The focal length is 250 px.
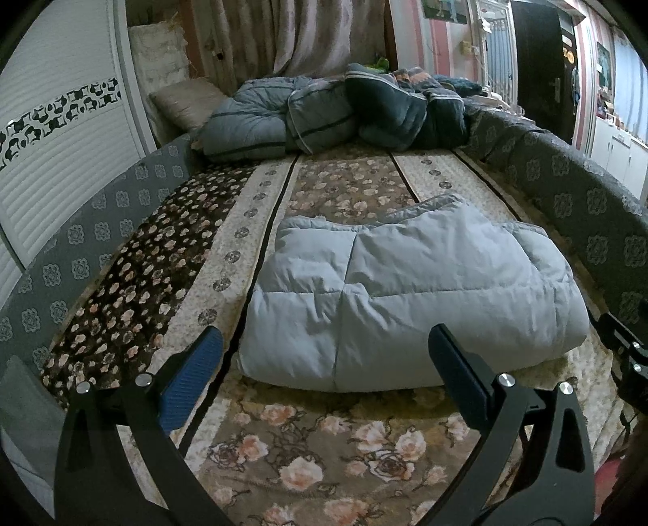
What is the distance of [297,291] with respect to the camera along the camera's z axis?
317mm

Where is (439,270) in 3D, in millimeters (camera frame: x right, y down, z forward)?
(136, 15, 274)

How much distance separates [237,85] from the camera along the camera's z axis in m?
1.621

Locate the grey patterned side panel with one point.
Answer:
[81,231]

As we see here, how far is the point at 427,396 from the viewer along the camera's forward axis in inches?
10.79

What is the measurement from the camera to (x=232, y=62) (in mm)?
1465

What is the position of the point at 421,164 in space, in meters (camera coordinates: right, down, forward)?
(0.381, -0.365, 0.879)

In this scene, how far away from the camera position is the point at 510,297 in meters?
0.245

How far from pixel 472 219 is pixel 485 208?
40.7cm

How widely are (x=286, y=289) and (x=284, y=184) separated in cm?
65.2

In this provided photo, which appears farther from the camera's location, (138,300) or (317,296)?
(138,300)

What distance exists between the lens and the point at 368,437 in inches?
9.29

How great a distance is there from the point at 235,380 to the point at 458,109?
125.1cm

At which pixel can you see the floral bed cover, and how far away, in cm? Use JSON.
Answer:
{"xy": [324, 457], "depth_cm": 21.5}

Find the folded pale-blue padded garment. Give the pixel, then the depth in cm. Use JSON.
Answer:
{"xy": [409, 300], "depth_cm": 26.7}

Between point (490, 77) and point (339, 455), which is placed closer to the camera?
point (339, 455)

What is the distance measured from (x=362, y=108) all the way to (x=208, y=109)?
1156 millimetres

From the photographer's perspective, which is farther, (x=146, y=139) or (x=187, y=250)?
(x=146, y=139)

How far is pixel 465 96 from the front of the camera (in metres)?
1.060

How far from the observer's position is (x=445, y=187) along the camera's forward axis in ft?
2.404
